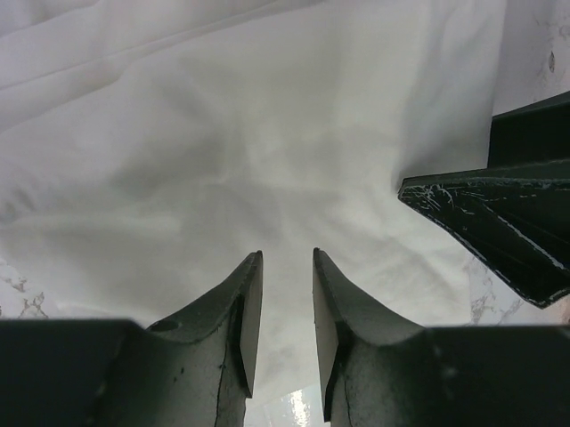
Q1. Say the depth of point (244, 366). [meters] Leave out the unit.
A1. 0.092

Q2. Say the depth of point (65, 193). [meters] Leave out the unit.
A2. 0.151

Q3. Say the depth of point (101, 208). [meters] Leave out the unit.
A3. 0.159

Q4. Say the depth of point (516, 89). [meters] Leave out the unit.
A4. 0.224

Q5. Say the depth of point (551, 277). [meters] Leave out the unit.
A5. 0.147

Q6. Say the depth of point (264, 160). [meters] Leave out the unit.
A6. 0.179

